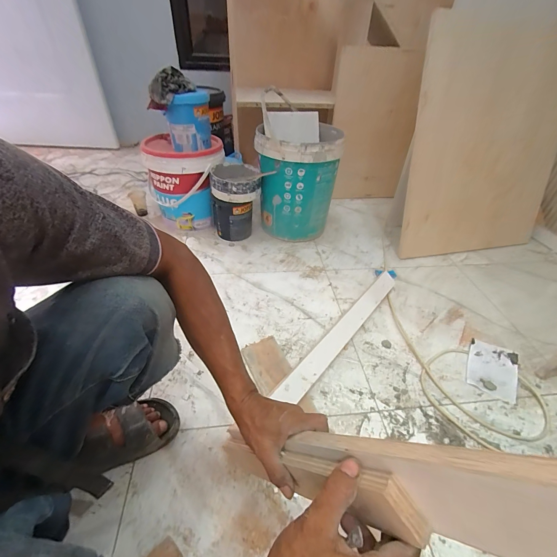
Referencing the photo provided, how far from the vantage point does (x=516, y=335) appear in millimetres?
815

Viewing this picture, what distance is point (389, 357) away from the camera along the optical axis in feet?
2.441

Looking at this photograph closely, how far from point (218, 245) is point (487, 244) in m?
1.033

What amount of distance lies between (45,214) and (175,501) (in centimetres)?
51.0

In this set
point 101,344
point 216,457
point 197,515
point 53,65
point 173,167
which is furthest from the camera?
point 53,65

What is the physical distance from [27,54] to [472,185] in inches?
86.64

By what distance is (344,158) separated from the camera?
1.511m

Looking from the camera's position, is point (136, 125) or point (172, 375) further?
point (136, 125)

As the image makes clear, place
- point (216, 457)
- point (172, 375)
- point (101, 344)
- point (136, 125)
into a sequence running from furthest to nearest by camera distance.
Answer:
point (136, 125) > point (172, 375) > point (216, 457) > point (101, 344)

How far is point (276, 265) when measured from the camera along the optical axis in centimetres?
100.4

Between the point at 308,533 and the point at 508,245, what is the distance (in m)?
1.307

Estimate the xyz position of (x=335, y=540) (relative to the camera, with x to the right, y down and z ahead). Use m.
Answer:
(0.043, 0.195, 0.215)

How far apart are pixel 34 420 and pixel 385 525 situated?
354 millimetres

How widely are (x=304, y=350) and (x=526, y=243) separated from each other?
1.064 metres

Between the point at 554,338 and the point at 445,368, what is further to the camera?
the point at 554,338

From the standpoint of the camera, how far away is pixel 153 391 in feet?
2.102

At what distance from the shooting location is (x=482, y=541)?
0.647 ft

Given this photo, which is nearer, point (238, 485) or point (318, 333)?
point (238, 485)

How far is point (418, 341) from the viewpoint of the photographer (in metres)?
0.784

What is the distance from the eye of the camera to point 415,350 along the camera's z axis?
762mm

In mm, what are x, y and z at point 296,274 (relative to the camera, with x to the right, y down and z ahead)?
(60, -15, 975)

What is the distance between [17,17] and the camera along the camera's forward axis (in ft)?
4.584

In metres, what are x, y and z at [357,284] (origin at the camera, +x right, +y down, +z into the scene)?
(0.260, 0.018, 0.946)
